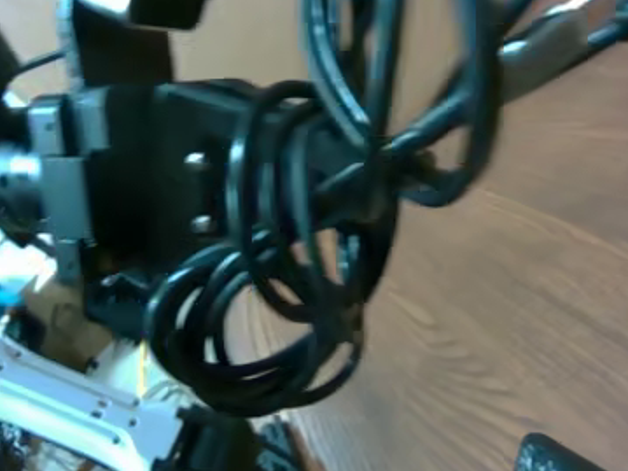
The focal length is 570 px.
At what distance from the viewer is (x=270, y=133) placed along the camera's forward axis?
178 mm

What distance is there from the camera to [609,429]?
41.2cm

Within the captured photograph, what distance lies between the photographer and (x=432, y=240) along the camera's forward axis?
72.6 cm

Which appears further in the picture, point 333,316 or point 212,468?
point 212,468

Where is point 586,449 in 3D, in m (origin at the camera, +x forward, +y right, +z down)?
(0.412, 0.194, 0.153)

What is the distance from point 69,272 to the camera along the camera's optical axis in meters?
0.181

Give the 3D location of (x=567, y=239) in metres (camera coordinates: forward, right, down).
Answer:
(0.571, 0.247, 0.004)

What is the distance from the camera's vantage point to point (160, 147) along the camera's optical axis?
18.4cm

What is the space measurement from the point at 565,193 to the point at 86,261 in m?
0.557

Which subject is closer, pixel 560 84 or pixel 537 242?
pixel 537 242

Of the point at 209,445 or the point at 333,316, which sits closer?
the point at 333,316

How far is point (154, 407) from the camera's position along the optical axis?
0.456 metres

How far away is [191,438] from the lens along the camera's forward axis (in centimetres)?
44.6

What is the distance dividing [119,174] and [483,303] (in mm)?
479

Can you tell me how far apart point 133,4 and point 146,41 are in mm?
46

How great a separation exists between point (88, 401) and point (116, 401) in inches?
0.86

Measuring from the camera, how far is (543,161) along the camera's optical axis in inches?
26.95

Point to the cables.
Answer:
(298,202)
